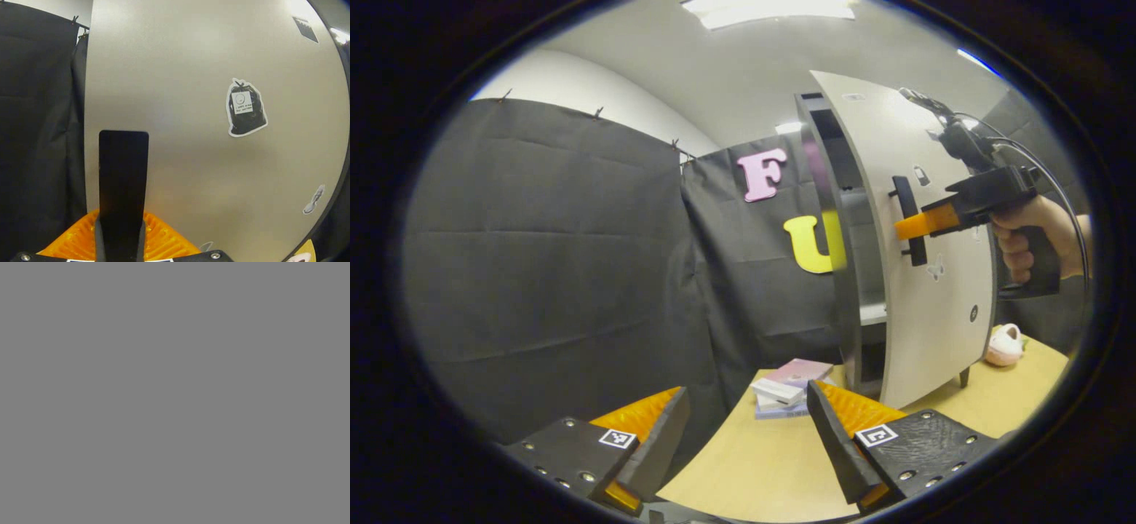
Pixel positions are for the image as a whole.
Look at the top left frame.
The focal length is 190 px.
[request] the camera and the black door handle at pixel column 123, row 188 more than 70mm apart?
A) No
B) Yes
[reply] B)
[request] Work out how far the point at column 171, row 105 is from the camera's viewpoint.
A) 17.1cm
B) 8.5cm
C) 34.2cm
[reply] A)
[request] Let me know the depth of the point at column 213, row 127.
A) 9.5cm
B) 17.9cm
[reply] B)
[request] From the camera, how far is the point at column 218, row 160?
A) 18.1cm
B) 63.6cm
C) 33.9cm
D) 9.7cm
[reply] A)
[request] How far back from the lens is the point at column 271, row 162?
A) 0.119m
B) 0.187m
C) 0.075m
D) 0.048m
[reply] B)
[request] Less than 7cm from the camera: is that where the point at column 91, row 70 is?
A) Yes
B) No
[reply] B)
